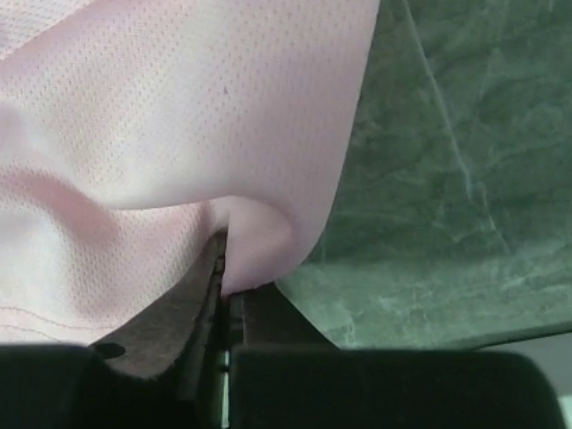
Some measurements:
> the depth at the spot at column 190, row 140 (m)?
It's roughly 0.114 m from the lens.
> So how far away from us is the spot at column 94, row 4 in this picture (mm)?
Its depth is about 108 mm.
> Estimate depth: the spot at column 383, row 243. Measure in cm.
About 14.2 cm from the camera.
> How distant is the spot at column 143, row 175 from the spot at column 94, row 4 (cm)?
My estimate is 3.8 cm.
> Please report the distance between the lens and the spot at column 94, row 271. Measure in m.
Roughly 0.149 m.
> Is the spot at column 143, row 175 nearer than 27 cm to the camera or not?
Yes.
